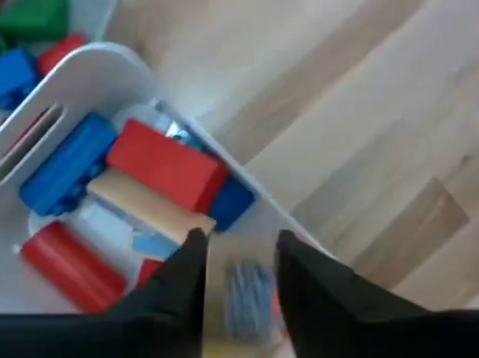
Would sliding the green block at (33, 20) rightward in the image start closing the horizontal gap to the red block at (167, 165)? yes
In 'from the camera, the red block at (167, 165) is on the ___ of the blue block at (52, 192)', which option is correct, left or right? right
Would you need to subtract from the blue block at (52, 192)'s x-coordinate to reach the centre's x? no
